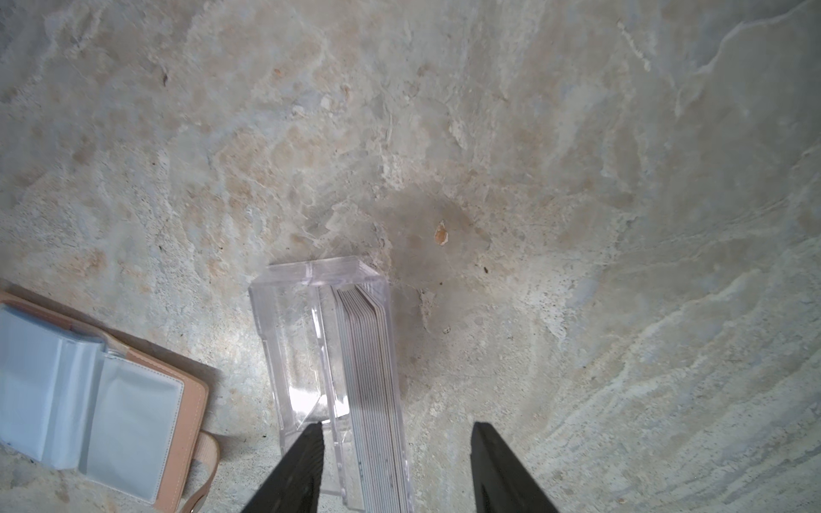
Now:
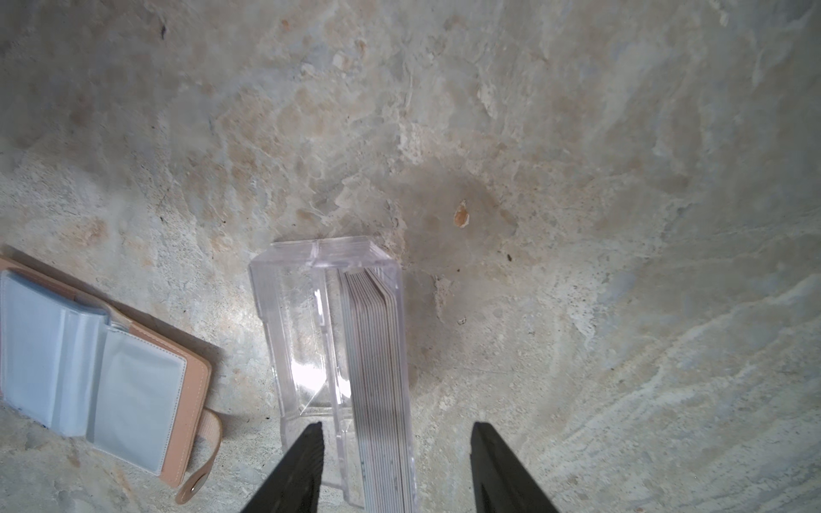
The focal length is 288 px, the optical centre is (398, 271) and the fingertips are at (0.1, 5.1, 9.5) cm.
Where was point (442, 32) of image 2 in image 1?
[416, 78]
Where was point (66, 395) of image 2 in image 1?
[59, 426]
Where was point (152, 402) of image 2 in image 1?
[149, 427]
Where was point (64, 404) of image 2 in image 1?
[57, 435]
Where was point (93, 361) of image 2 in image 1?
[88, 389]
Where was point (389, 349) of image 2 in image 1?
[380, 355]
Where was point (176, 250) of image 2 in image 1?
[174, 277]
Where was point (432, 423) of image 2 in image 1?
[423, 429]
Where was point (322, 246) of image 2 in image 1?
[315, 267]
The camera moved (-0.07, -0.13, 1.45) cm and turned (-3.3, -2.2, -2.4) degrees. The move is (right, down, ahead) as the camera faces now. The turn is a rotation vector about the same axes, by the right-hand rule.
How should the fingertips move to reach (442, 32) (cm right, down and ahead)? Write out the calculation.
Match in image 1: (416, 78)
Lens distortion: small
With the camera's turn undone = (416, 78) rotated by (3.3, 2.2, 2.4) degrees = (437, 53)
Parallax in y = 53 − 32 = 21 px
Pixels from centre = 53 − 271 = -218 px
Depth = (focal length × move down − pixels from centre × move ahead) / parallax = (288 × (-0.13) − (-218) × 1.45) / 21 = (-37.44 − (-316.1)) / 21 = 278.66 / 21 = 13.3 cm
Right of the camera ≈ 2.1 cm
Down from the camera ≈ -10.3 cm
Offset = (right, down, depth) − fingertips = (2.1, -10.3, 13.3) − (0.1, 5.1, 9.5) = (2.0, -15.4, 3.8) cm
Between the fingers? no
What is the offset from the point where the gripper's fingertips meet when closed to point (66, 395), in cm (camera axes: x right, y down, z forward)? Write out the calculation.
Match in image 1: (59, 426)
Lens distortion: small
With the camera's turn undone = (59, 426) rotated by (3.3, 2.2, 2.4) degrees = (87, 386)
Parallax in x = 87 − 66 = 21 px
Pixels from centre = 87 − 398 = -311 px
Depth = (focal length × move right − pixels from centre × move ahead) / parallax = (288 × (-0.07) − (-311) × 1.45) / 21 = (-20.16 − (-450.95)) / 21 = 430.79 / 21 = 20.5 cm
Right of the camera ≈ -23.7 cm
Down from the camera ≈ 8.2 cm
Offset = (right, down, depth) − fingertips = (-23.7, 8.2, 20.5) − (0.1, 5.1, 9.5) = (-23.8, 3.1, 11.0) cm
Between the fingers? no
